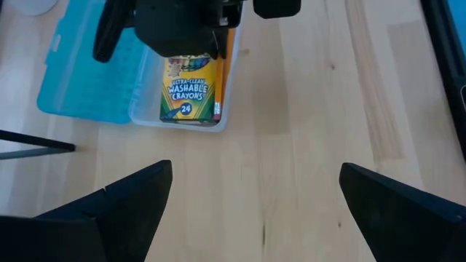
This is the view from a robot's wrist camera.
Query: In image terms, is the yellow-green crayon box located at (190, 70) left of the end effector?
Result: Yes
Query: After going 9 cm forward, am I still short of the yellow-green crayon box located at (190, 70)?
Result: Yes
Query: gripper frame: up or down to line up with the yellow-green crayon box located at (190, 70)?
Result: Up
